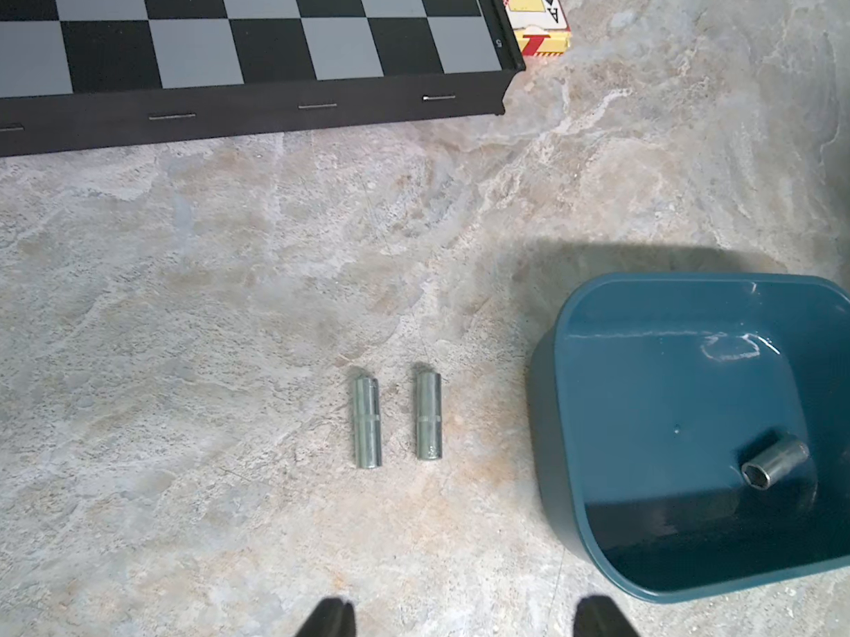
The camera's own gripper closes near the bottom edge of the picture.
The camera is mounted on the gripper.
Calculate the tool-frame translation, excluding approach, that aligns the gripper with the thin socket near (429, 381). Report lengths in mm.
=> 22 to the left, 49 down
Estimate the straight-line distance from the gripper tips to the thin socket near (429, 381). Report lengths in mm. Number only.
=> 185
